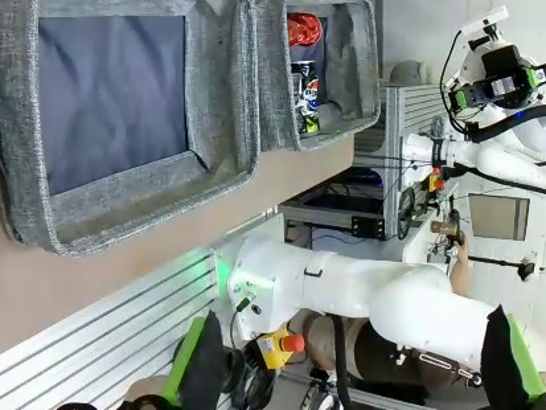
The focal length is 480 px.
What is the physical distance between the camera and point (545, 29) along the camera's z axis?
2140 millimetres

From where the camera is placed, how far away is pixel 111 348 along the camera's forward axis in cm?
47.9

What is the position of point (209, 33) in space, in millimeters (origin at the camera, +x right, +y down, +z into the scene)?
(-76, -196, 528)

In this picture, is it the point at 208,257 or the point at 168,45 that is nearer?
the point at 168,45

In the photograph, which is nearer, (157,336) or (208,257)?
(157,336)

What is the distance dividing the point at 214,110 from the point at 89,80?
168 millimetres

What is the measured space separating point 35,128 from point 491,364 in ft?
1.092

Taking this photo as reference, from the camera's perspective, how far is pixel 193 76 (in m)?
0.518

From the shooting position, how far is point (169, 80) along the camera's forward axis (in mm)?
496

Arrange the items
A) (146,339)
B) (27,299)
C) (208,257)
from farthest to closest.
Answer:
1. (208,257)
2. (146,339)
3. (27,299)

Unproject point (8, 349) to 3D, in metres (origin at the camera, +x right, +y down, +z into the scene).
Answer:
(-0.249, 0.133, 0.387)

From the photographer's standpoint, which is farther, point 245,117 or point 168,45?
point 245,117

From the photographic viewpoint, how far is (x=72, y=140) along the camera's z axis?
16.34 inches

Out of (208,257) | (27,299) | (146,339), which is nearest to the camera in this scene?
(27,299)

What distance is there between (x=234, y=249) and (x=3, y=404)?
0.345 meters

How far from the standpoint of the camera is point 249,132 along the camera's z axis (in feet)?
1.808

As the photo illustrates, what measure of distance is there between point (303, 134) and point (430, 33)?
221.8 centimetres

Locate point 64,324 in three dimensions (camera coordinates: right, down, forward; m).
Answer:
(-0.207, 0.116, 0.433)

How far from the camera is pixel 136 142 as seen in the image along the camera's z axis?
476 millimetres

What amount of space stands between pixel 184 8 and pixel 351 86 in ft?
1.044

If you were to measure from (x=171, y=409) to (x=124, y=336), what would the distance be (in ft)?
1.380

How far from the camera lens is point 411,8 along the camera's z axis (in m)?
2.505

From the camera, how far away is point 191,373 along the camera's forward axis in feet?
0.399
